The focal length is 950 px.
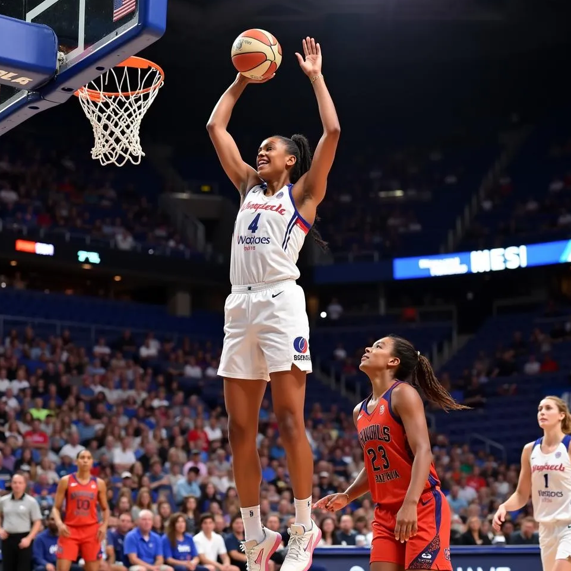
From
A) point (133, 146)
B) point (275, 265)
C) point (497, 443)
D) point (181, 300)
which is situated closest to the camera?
point (275, 265)

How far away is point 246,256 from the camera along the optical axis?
18.0ft

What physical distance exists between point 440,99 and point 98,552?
22.2 metres

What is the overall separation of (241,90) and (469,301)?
76.8 feet

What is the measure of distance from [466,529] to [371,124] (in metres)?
19.6

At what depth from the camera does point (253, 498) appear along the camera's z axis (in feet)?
17.8

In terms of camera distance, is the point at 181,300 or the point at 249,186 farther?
the point at 181,300

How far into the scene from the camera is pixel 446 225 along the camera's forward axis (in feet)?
92.8

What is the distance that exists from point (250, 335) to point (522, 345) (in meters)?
20.7

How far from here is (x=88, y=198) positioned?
26378 mm

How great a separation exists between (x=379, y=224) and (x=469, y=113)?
511 cm

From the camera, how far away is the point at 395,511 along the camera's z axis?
545 cm

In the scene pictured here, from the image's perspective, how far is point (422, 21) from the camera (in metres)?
25.2

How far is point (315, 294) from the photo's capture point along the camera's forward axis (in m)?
29.9

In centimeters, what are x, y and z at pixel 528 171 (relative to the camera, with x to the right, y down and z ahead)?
(731, -342, 2852)

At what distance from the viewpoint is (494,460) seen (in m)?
21.3

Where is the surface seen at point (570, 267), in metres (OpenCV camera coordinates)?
(7.88, -0.50, 26.20)

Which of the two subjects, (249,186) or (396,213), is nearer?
(249,186)

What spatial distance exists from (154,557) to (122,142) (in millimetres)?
5622

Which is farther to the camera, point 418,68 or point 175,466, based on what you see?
point 418,68

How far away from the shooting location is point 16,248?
2280 centimetres

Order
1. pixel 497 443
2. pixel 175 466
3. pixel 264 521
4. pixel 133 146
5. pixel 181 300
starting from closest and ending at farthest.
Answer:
1. pixel 133 146
2. pixel 264 521
3. pixel 175 466
4. pixel 497 443
5. pixel 181 300

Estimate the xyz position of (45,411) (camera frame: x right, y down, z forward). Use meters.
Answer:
(-4.44, 2.33, 17.58)
